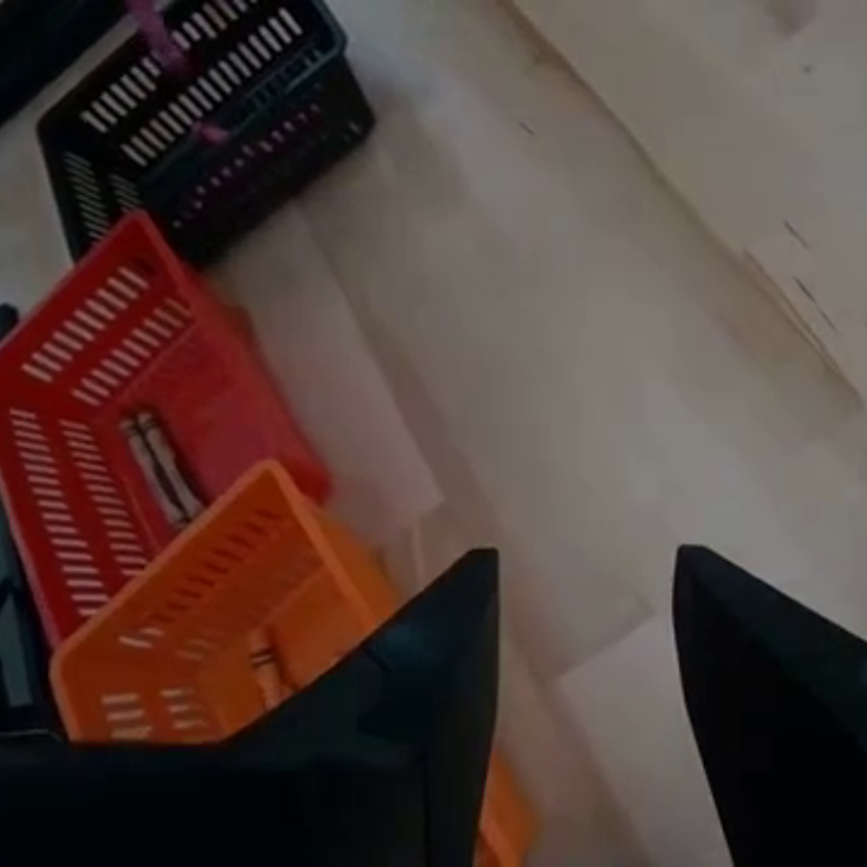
<question>Out of the black basket seen at (229,172) and the orange basket seen at (266,569), which is closer to where the gripper's fingertips are?
A: the orange basket B: the black basket</question>
<answer>A</answer>
<question>Is the orange basket seen at (266,569) to the right of the red basket seen at (128,345) or to the left of it, in the image?
A: right B: left</question>
<answer>A</answer>
<question>To place the black basket seen at (229,172) at the red basket seen at (128,345), would a person move it down or up in the picture?
A: down B: up</question>
<answer>A</answer>
